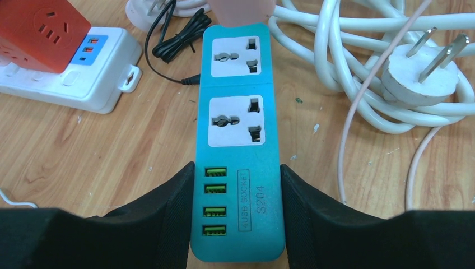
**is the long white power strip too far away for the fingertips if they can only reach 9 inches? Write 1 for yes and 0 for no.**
0

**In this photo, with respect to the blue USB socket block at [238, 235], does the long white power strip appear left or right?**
left

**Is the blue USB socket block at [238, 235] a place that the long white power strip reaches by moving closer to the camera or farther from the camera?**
closer

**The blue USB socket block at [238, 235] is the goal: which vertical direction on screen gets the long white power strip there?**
down

